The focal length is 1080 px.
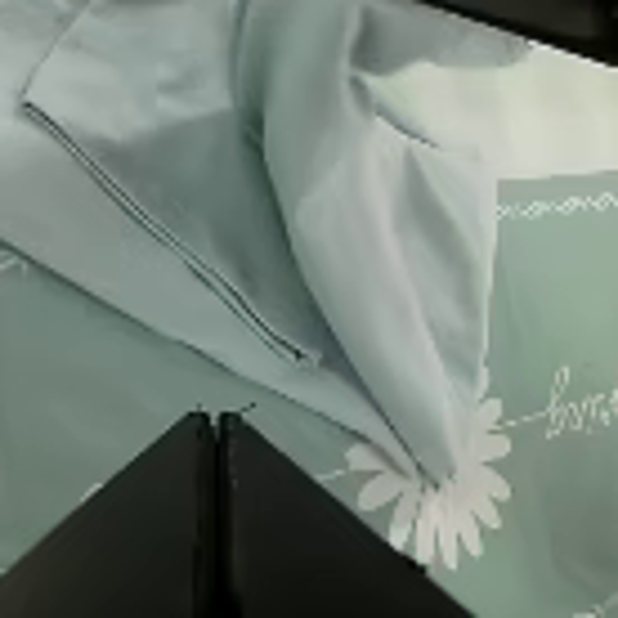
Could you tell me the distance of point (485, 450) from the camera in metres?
0.570

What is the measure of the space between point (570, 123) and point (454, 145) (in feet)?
0.370

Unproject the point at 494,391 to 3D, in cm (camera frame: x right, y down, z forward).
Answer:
(9.9, 4.4, 58.3)

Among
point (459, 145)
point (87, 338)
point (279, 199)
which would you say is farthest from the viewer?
point (459, 145)

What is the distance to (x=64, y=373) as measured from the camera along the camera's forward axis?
16.35 inches

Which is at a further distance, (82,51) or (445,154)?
(445,154)

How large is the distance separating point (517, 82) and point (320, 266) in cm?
20.6

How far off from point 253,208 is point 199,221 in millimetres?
32

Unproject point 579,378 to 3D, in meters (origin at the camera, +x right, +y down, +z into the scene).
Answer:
(0.156, 0.040, 0.634)

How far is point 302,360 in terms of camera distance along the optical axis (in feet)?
1.632

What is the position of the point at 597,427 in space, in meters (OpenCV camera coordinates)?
(0.166, 0.069, 0.637)

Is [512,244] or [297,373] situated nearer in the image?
[297,373]

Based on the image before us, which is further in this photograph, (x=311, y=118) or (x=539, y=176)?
(x=539, y=176)

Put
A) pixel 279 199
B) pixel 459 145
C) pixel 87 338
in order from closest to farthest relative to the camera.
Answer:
pixel 87 338
pixel 279 199
pixel 459 145

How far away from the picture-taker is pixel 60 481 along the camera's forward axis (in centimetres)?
40.7

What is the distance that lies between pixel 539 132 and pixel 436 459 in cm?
22.1

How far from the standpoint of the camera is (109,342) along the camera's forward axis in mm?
431

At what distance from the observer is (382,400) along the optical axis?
52.7cm

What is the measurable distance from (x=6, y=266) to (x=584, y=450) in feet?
1.187

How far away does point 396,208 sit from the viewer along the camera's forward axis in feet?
1.825

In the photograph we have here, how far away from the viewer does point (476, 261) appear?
59.0 centimetres

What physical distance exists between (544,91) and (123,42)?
298mm

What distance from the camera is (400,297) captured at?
0.546 meters
